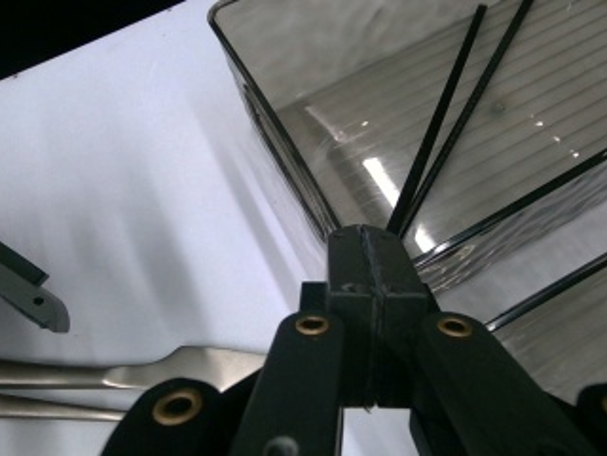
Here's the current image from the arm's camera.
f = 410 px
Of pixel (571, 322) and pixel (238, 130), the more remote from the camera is pixel (238, 130).
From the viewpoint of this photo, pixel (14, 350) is 0.220 m away.
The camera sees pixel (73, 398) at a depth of 0.204 m.
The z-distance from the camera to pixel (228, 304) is 0.212 m.
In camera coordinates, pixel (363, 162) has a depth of 0.236 m.
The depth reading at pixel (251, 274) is 0.217 m.
